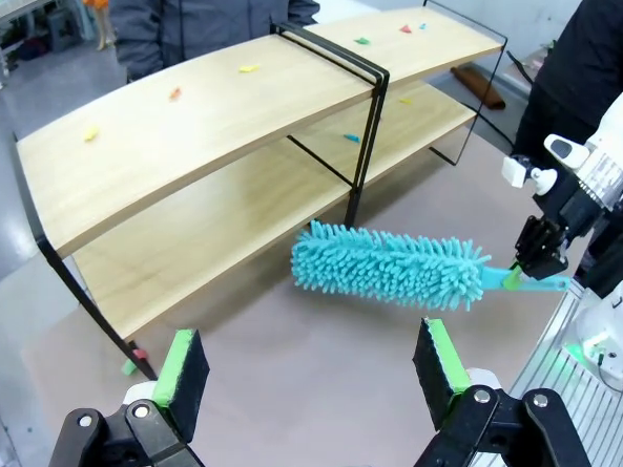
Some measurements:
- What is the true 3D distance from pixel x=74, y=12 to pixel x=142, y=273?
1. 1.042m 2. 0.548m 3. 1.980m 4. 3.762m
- 4. 3.762m
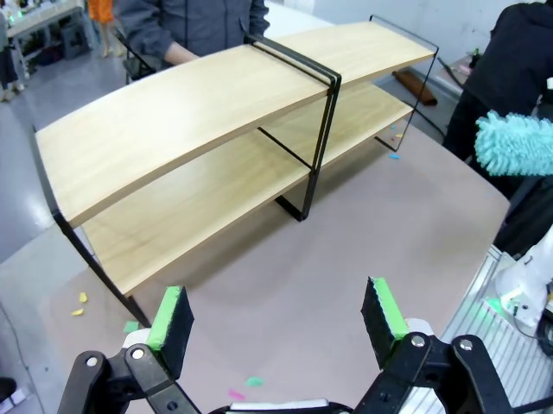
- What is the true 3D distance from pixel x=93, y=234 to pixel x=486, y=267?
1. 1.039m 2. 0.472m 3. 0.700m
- 1. 1.039m
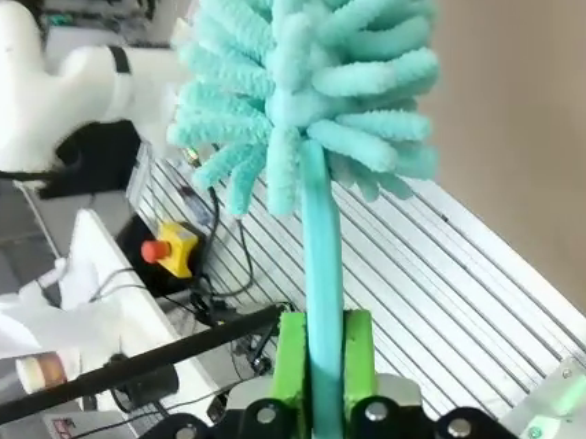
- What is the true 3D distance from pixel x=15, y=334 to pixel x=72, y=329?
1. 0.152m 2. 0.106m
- 2. 0.106m
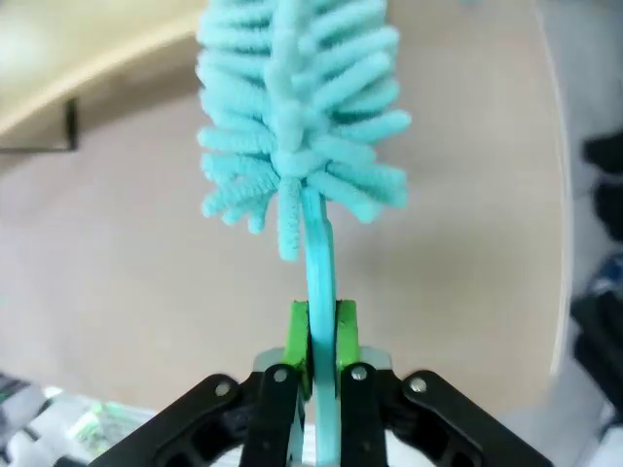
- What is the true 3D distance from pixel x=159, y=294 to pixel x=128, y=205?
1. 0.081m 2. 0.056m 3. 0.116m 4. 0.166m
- 3. 0.116m
